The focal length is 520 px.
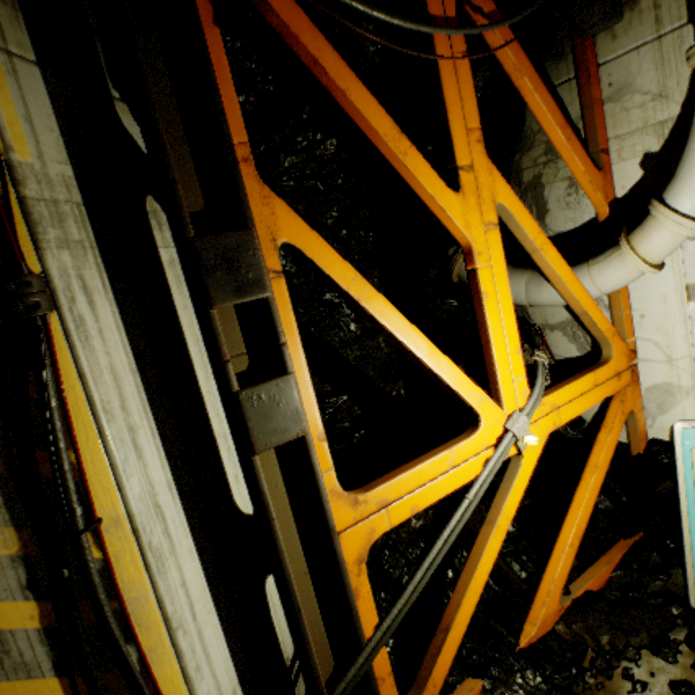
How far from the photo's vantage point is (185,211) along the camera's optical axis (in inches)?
135

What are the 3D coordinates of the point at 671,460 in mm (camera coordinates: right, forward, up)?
(4026, 6200, -1419)

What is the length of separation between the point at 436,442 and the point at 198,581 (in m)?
3.84

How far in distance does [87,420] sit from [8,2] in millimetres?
2441

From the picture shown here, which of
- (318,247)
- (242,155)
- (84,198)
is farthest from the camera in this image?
(318,247)

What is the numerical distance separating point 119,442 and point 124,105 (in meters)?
2.57

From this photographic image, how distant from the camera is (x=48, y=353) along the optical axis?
2988 mm

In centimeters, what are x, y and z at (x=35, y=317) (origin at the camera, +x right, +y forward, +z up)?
(-166, 291, 15)

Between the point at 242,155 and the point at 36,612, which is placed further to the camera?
the point at 242,155

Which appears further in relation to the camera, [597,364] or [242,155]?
[597,364]

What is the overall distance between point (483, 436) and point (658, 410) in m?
3.02

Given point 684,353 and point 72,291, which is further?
point 684,353

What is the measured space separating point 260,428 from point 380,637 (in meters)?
2.08

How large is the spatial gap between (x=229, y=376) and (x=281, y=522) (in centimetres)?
123

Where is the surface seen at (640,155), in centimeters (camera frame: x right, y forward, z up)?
(333, 580, 216)

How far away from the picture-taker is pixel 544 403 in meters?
5.42

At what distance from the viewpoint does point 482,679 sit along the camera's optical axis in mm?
4949

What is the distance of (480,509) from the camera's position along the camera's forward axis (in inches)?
263

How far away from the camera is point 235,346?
3.76 meters

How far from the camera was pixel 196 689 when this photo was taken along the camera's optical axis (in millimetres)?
3440

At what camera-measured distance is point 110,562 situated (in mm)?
3148

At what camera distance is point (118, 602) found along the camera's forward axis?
10.5ft

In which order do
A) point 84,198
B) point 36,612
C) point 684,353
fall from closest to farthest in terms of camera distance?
point 36,612
point 84,198
point 684,353
